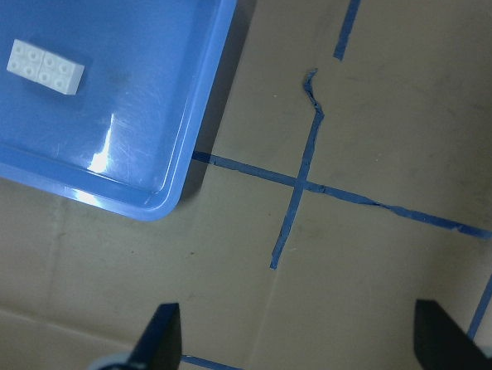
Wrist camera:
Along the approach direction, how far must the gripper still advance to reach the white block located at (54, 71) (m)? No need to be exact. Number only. 0.24
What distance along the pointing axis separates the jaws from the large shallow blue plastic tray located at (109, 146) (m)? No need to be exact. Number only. 0.26
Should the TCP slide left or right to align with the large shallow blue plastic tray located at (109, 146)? left
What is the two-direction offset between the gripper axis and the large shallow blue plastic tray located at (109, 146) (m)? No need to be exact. left by 0.18 / up by 0.06
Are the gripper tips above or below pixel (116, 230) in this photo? below
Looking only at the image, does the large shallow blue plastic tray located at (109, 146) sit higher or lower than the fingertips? higher
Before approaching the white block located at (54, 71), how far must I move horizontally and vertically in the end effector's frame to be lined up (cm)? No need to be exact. left by 22 / up by 14
